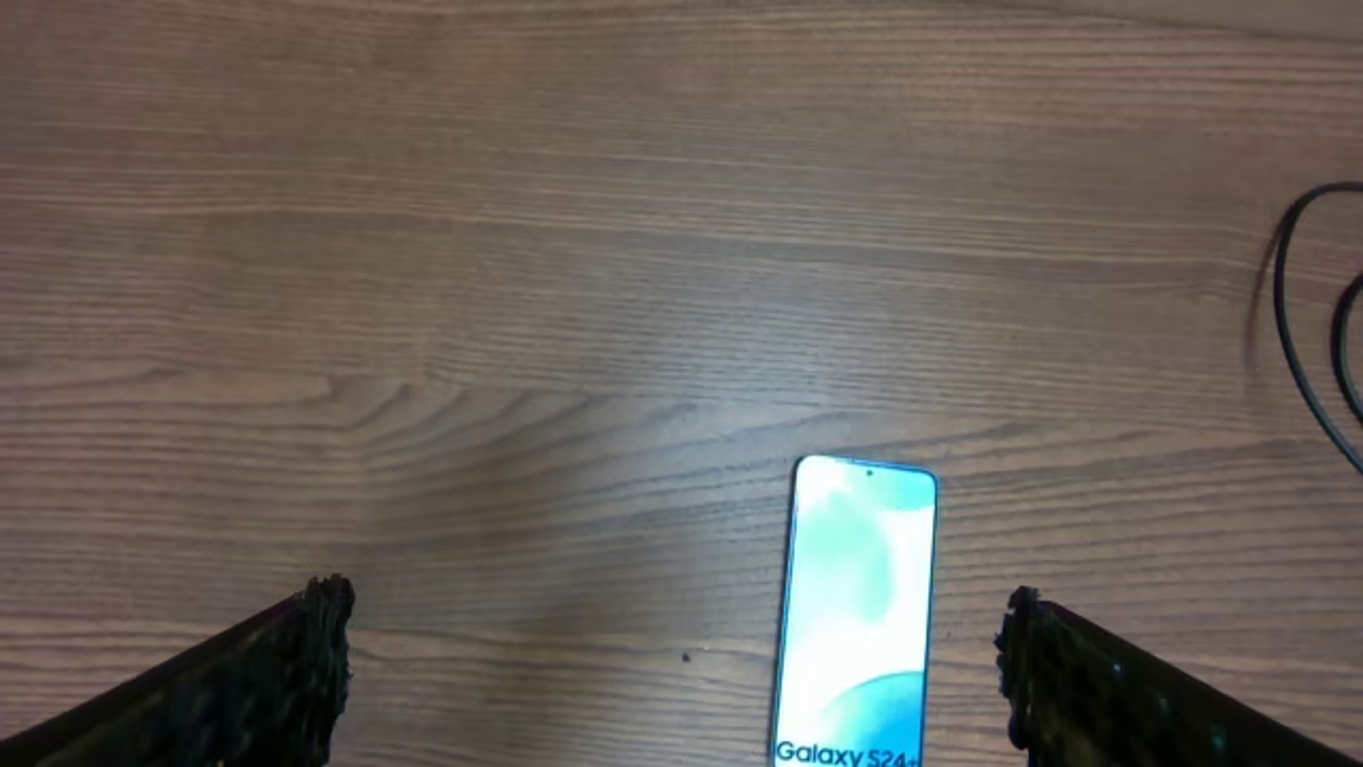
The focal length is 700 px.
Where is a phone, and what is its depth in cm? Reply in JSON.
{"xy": [848, 706], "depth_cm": 33.8}
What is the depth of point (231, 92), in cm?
36.8
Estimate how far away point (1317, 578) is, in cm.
37.7
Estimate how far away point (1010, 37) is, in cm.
41.4
